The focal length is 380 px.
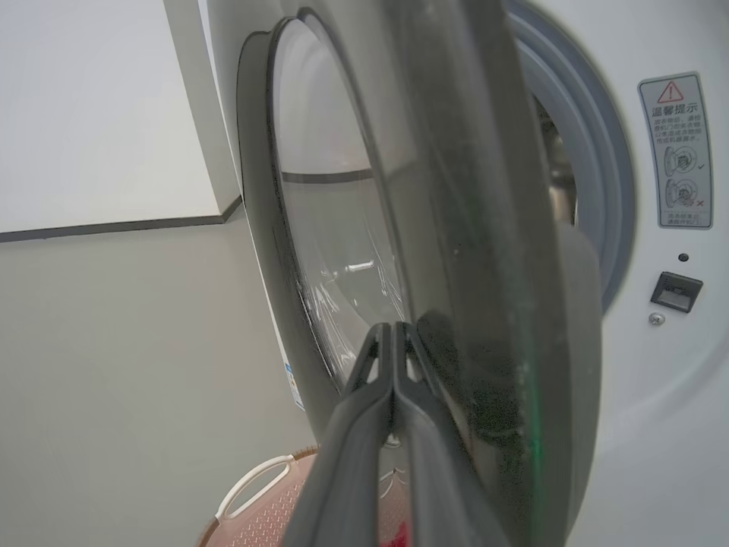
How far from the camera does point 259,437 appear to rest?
0.668 metres

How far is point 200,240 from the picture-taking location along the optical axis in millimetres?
1531

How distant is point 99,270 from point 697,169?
1584 mm

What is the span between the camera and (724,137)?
0.155 meters

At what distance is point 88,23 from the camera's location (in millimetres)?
1291

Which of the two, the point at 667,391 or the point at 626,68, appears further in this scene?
the point at 667,391

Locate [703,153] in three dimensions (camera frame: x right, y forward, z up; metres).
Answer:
(0.157, 0.163, 0.056)

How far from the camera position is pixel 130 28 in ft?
4.286

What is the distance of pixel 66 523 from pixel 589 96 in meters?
0.817

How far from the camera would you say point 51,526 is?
548 mm

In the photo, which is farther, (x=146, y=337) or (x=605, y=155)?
(x=146, y=337)

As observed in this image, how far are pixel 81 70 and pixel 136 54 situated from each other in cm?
21.9

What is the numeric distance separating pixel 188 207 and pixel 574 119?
64.87 inches

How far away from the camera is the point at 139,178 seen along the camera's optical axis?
1536 millimetres

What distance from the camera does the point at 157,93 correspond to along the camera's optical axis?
1400 mm

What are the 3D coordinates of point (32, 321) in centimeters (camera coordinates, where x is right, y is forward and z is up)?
(-93.0, 104.5, -13.5)

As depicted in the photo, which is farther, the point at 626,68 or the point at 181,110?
the point at 181,110
